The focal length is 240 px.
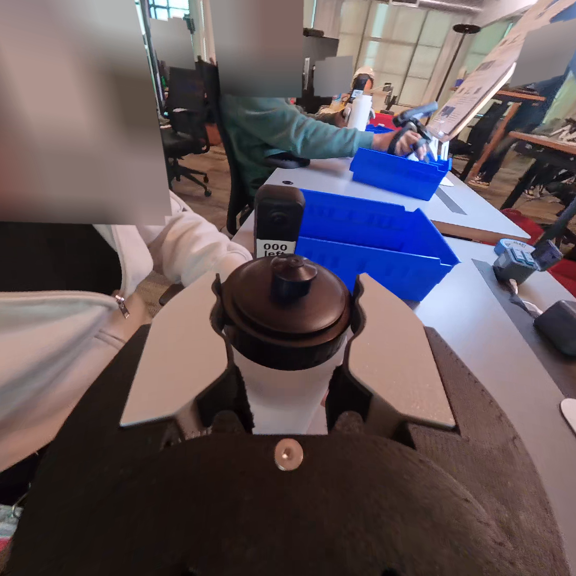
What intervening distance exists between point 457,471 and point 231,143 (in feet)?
3.604

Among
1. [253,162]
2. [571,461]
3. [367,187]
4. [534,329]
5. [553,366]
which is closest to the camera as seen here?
[571,461]

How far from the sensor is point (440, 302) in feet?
1.500

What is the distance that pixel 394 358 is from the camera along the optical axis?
0.253 feet

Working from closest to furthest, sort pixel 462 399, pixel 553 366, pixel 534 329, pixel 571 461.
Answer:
pixel 462 399
pixel 571 461
pixel 553 366
pixel 534 329

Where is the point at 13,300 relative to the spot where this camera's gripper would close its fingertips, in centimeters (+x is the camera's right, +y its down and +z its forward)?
(-20.9, 1.8, 4.1)

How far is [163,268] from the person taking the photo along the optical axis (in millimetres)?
415

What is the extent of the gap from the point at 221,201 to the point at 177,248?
2205 mm

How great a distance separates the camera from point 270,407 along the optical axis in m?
0.128

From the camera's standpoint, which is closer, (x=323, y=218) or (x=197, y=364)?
(x=197, y=364)

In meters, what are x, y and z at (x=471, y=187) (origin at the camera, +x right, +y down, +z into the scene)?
(2.649, -1.458, 3.489)

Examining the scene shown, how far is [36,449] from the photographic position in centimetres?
23.4

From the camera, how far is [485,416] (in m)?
0.062

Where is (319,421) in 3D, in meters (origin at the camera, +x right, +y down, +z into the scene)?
(0.036, 0.151, 0.273)

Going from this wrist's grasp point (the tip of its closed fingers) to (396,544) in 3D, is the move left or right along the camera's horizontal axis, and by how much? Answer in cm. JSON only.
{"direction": "right", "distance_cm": 1.9}

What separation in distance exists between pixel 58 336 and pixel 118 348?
84 mm

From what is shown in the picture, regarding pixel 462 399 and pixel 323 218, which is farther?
pixel 323 218

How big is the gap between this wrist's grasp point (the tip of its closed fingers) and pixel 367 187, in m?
0.804

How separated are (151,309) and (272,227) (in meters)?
1.321

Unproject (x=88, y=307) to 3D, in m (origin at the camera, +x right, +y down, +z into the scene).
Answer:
(-0.194, 0.019, 0.236)

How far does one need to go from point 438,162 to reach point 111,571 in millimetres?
1117

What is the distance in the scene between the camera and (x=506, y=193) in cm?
336.2

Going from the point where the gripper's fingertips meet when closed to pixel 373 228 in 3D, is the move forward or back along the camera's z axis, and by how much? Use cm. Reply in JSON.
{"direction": "forward", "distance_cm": 41.9}

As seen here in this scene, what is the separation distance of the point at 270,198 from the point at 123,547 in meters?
0.208

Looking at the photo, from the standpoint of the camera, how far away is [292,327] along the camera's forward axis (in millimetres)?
100

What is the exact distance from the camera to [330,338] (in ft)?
0.334

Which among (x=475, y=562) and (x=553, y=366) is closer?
(x=475, y=562)
